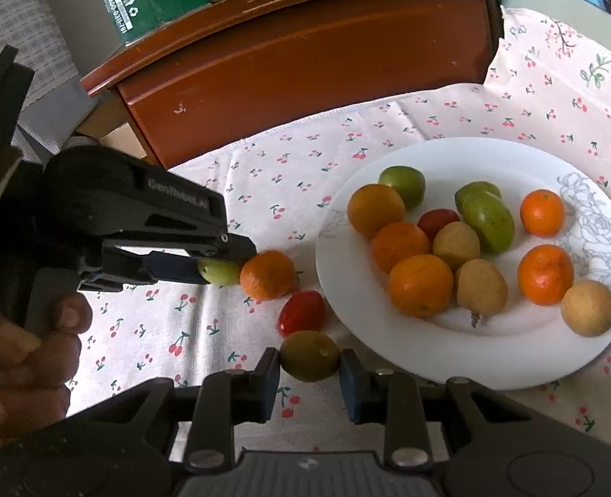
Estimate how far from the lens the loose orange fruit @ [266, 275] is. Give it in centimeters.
19.9
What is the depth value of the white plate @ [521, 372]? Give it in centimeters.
12.3
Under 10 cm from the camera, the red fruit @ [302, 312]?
no
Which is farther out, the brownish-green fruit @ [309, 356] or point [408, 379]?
brownish-green fruit @ [309, 356]
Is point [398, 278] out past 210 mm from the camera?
no
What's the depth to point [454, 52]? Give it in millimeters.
320
